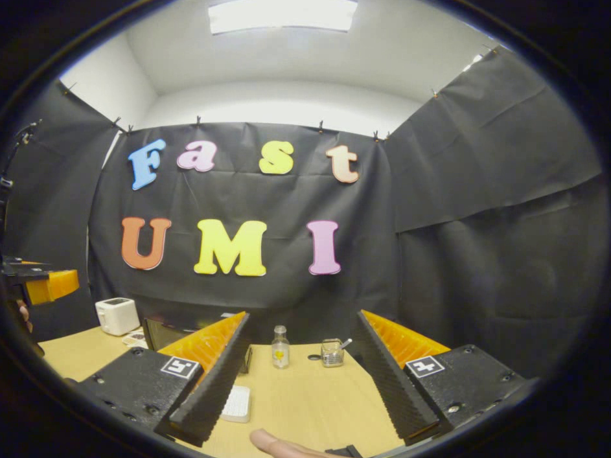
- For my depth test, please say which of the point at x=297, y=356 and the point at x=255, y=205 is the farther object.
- The point at x=255, y=205 lies farther out.
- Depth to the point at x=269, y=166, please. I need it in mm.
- 1165 mm.
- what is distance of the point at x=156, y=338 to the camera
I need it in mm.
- Roughly 450 mm.
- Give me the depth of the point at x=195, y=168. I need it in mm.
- The depth is 1035 mm.
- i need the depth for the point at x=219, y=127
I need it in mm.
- About 1152 mm from the camera.
